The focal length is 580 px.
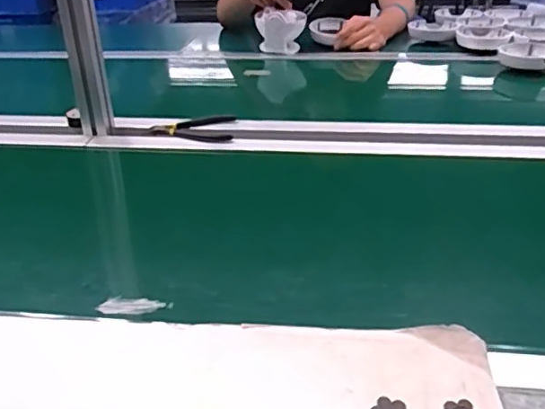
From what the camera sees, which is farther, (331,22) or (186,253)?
(331,22)

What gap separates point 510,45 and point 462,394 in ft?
3.438

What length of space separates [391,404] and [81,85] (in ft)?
2.420

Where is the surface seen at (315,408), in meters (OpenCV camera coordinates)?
(0.032, 0.151, 0.432)

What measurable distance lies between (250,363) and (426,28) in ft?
3.826

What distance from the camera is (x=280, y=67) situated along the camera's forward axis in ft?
4.575

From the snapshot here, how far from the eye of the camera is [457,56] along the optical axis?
1383 mm

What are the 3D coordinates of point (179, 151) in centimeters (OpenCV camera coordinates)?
(-14.9, -8.5, 92.6)

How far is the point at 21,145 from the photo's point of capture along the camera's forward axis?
0.935 m

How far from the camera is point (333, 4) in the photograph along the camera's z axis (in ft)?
6.235

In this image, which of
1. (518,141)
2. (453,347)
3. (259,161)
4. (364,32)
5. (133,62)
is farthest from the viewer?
(133,62)

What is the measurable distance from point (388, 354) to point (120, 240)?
63.8 cm

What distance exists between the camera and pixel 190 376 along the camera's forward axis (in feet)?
1.524

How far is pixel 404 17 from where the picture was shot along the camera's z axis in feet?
4.747

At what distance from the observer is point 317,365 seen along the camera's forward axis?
46.9cm

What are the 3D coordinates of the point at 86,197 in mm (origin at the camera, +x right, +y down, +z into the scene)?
(-309, -12, 961)

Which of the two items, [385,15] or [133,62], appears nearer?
[385,15]

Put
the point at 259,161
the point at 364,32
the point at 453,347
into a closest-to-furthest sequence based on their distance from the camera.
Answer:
the point at 453,347 → the point at 259,161 → the point at 364,32

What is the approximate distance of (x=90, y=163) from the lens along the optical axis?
0.928 m

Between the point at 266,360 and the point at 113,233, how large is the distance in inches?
23.12

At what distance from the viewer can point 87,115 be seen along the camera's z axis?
0.958 meters

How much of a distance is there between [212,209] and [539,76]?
76.9 cm

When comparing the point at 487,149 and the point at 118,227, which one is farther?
the point at 118,227
